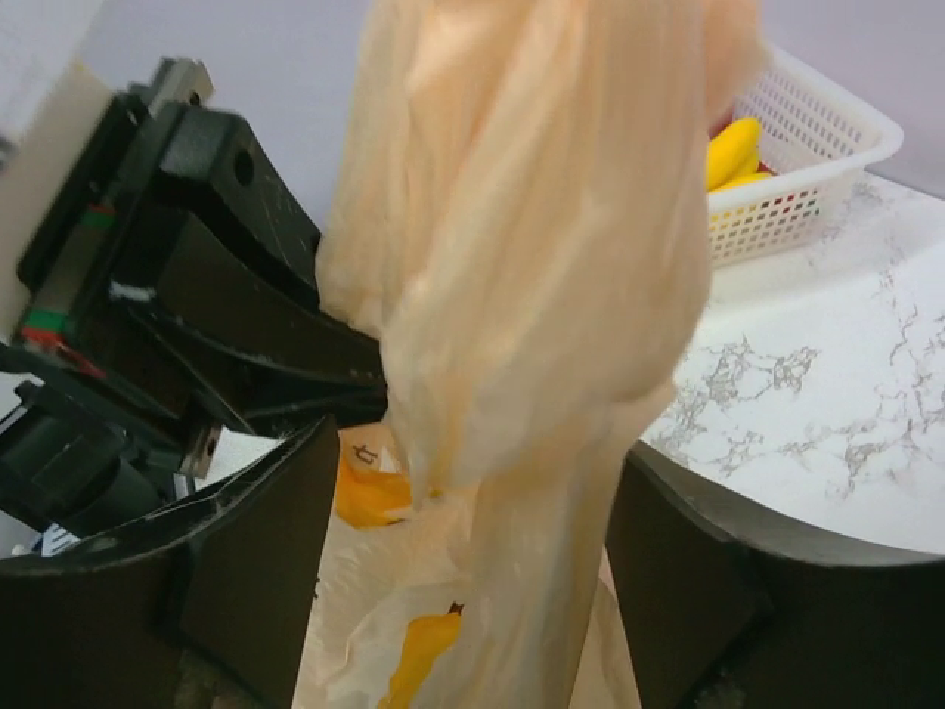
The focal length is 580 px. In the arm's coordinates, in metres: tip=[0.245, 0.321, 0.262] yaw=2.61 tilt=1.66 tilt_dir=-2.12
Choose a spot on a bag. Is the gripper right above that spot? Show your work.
Bag: at (517, 242)
Going straight down, the gripper lands at: (560, 706)
Gap right in the picture ≈ 0.022 m, after correcting for the viewing angle (in raw pixels, the point is left of the landing spot)
Gap up in the picture ≈ -0.002 m
Picture right, in the arm's axes = (cos(yaw), sin(yaw)) = (cos(2.61), sin(2.61)) = (-0.862, 0.507)
Picture up, in the arm's axes = (-sin(yaw), cos(yaw)) = (-0.507, -0.862)
Move = gap right × picture right + gap up × picture up = 0.022 × (-0.862, 0.507) + (-0.002) × (-0.507, -0.862) = (-0.018, 0.013) m
Target = tip + move = (0.245, 0.321) + (-0.018, 0.013) = (0.227, 0.334) m
Length of the move = √((-0.018)² + 0.013²) = 0.022 m
Lined up (within 0.02 m)? 0.022 ≥ 0.02, so no
